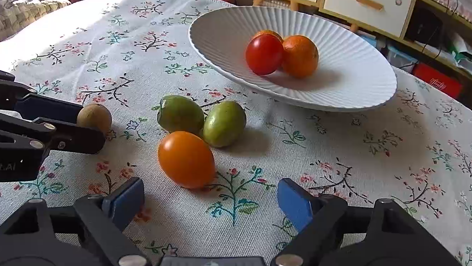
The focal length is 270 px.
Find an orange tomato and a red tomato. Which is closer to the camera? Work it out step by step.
Orange tomato: pixel (185, 157), depth ≈ 14.8 cm
Red tomato: pixel (265, 51), depth ≈ 22.2 cm
Depths: 14.8 < 22.2
Closer: orange tomato
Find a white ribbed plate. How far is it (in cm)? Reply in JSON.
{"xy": [352, 78], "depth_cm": 23.6}
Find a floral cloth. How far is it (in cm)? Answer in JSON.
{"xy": [118, 49], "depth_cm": 27.7}
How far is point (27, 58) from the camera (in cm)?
26.0
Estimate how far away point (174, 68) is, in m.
0.260
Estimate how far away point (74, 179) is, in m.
0.154
